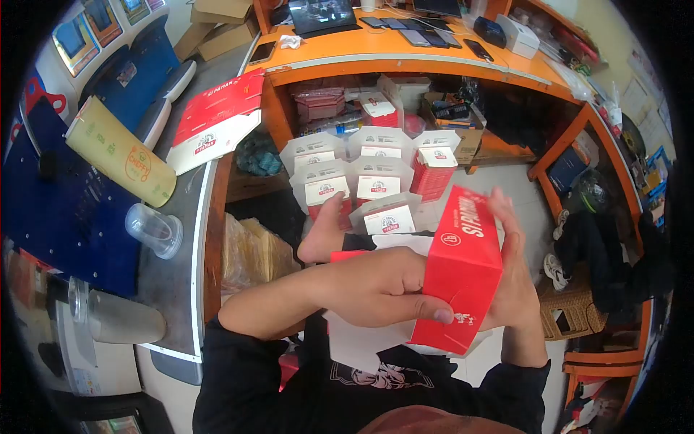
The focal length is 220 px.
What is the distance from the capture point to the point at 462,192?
10.17 inches

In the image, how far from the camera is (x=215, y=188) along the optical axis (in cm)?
43.7

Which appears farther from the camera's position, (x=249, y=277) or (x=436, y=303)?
(x=249, y=277)

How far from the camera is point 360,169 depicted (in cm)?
91.4

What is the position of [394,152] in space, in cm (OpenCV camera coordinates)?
(22.5, -27.2, 92.3)

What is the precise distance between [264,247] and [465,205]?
578 millimetres

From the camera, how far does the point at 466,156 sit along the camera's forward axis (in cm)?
105.5

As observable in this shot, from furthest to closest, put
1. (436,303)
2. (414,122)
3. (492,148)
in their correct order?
(492,148), (414,122), (436,303)

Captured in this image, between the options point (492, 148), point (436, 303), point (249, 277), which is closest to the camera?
point (436, 303)

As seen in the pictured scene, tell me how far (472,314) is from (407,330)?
0.267ft

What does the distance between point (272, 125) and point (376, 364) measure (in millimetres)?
823

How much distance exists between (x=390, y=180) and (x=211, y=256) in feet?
2.408

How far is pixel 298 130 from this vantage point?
1.309 m

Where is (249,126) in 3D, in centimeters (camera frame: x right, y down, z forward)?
(-20.5, -19.7, 43.5)

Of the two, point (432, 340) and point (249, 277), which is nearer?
point (432, 340)

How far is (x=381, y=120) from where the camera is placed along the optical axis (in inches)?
33.54

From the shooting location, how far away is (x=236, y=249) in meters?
0.486

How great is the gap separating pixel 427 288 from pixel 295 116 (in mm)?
1298

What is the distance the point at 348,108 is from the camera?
129.2cm

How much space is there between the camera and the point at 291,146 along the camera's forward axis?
2.988 ft

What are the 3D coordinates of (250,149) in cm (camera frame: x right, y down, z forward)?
(-43.1, -31.2, 95.8)

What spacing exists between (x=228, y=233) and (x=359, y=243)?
327 millimetres

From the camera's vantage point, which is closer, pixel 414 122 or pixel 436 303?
pixel 436 303
